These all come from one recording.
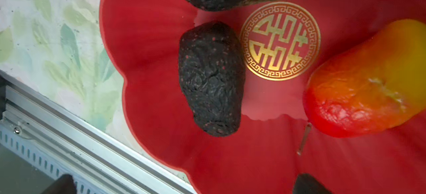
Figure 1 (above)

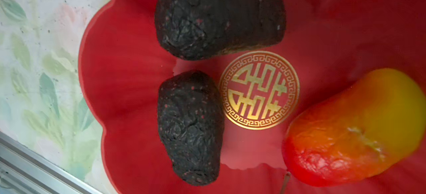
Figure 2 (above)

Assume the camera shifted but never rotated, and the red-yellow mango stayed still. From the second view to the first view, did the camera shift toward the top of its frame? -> No.
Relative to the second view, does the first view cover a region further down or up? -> Down.
